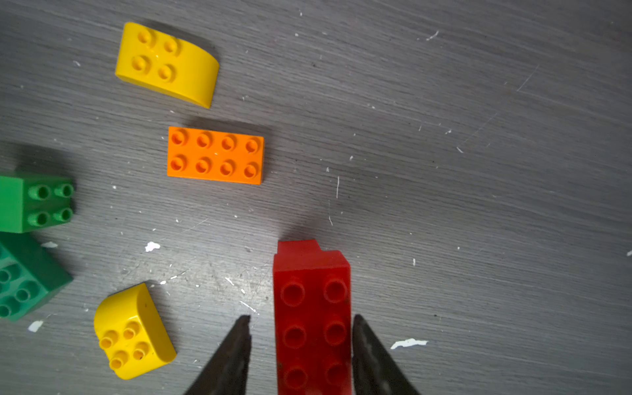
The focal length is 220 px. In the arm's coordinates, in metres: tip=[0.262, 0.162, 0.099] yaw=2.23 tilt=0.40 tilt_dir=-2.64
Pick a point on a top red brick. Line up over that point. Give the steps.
Top red brick: at (313, 308)
Spot straight below the gripper: (306, 325)
Offset right in the image ≈ 0.003 m
Offset up in the image ≈ 0.010 m
Image right, in the arm's axes = (cos(yaw), sin(yaw)) = (cos(2.23), sin(2.23)) = (-0.612, 0.790)
Image up, in the arm's axes = (-sin(yaw), cos(yaw)) = (-0.790, -0.612)
Move = offset right · image right + offset up · image up = 0.003 · (-0.612, 0.790) + 0.010 · (-0.790, -0.612) = (-0.010, -0.004) m
New position = tip + move = (0.262, 0.162) + (-0.010, -0.004) = (0.252, 0.158) m
Distance to move = √((-0.010)² + (-0.004)²) = 0.011 m
Lined up to begin with (within 0.02 m)? 0.011 < 0.02, so yes
